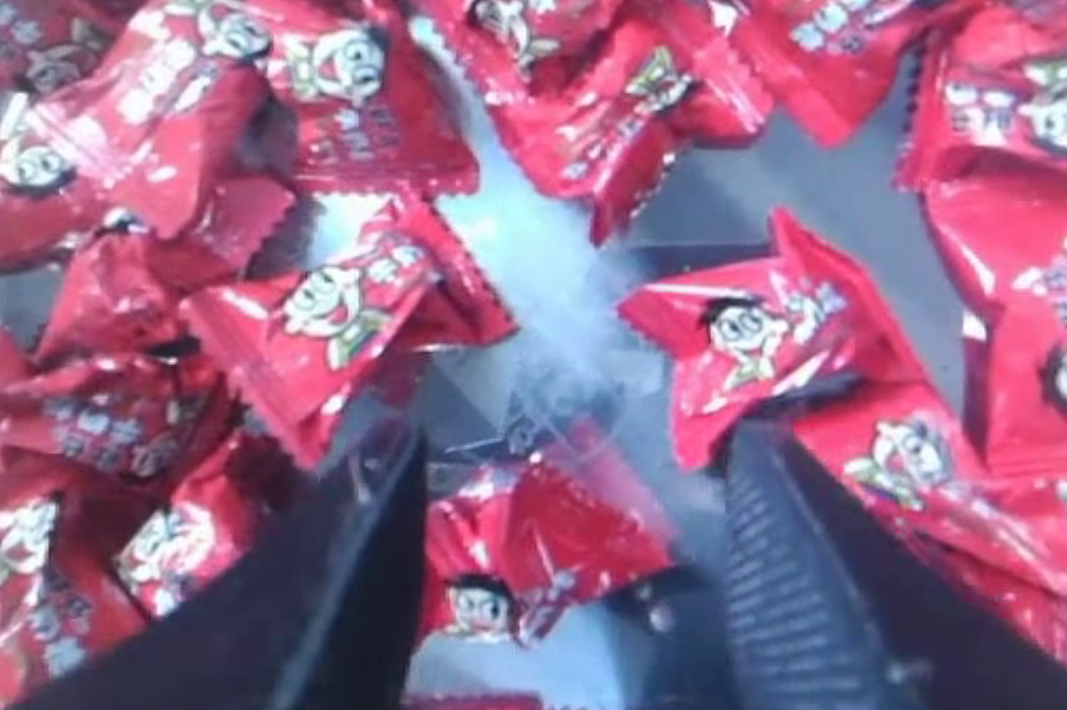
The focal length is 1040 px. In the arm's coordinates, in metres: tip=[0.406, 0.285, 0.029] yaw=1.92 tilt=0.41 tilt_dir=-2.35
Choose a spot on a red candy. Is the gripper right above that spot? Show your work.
Red candy: pixel (751, 331)
Spot straight below the gripper: (625, 431)
Offset right in the picture ≈ 0.019 m
Offset up in the picture ≈ 0.017 m
Picture right, in the arm's axes = (cos(yaw), sin(yaw)) = (cos(1.92), sin(1.92)) = (-0.342, 0.940)
Picture up, in the arm's axes = (-sin(yaw), cos(yaw)) = (-0.940, -0.342)
Move = offset right × picture right + offset up × picture up = 0.019 × (-0.342, 0.940) + 0.017 × (-0.940, -0.342) = (-0.022, 0.012) m
Goal = tip + move = (0.406, 0.285) + (-0.022, 0.012) = (0.384, 0.297) m
Length of the move = √((-0.022)² + 0.012²) = 0.025 m
Lined up (within 0.02 m)? 0.025 ≥ 0.02, so no
